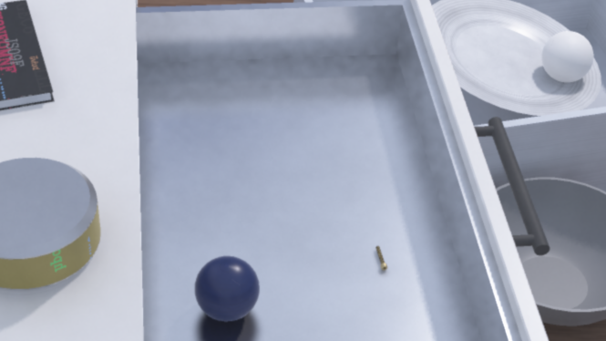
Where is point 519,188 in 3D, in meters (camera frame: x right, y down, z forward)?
(0.155, 0.013, 0.837)

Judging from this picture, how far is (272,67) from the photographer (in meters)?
0.989

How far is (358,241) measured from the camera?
84.2 cm

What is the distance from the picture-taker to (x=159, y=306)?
0.789 m

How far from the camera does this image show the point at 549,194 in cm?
120.6

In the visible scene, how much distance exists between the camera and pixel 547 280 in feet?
3.857

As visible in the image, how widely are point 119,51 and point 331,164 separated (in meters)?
0.180

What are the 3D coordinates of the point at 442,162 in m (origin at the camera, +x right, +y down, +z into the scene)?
(0.103, -0.006, 0.863)

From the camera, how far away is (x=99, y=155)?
2.560ft

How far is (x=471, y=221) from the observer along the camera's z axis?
0.789 meters

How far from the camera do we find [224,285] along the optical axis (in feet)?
2.472

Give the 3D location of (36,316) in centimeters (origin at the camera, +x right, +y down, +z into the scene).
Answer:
(-15.2, 8.4, 67.6)

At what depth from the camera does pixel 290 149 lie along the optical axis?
91.2cm
